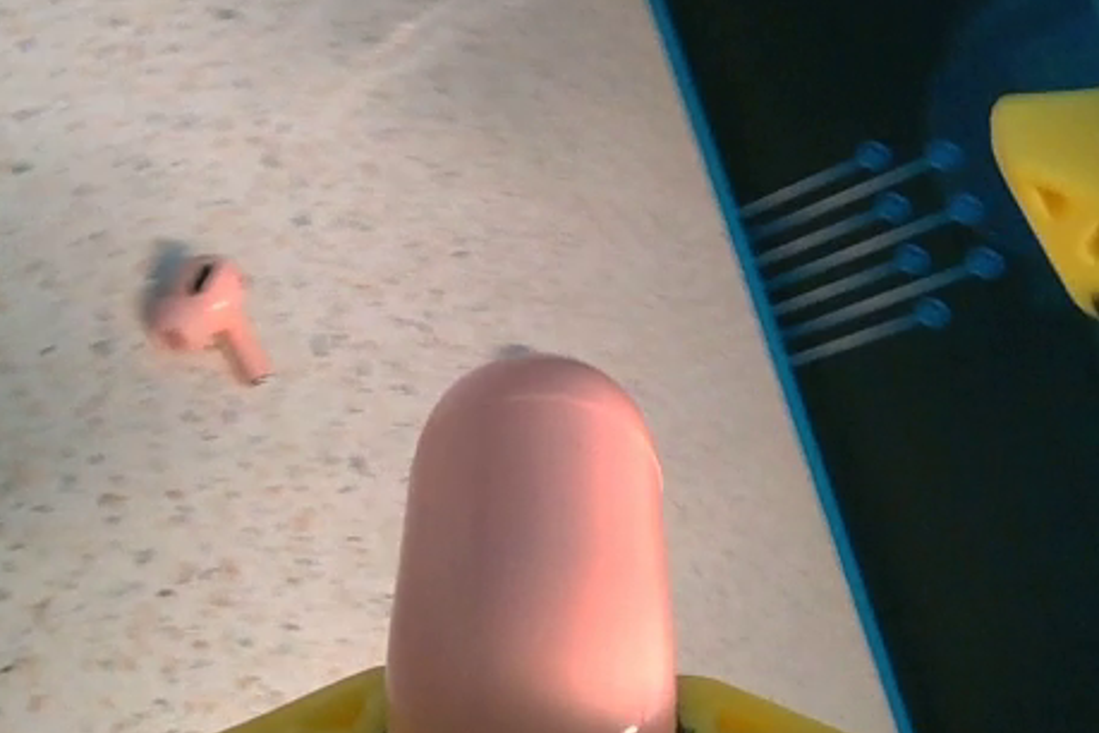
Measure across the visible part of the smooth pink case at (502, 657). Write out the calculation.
Physical span ≈ 2.0 cm
Edges: (389, 657), (674, 657)
Apparent span = 674 - 389 = 285 px
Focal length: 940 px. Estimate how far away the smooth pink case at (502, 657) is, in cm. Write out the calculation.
Depth = focal length × physical span / apparent span = 940 × 2.0 / 285 = 6.6 cm
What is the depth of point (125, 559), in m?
0.18
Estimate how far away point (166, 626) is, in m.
0.18
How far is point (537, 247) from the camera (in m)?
0.36
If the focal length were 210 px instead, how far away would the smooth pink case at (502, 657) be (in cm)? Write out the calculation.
Depth = focal length × physical span / apparent span = 210 × 2.0 / 285 = 1.5 cm
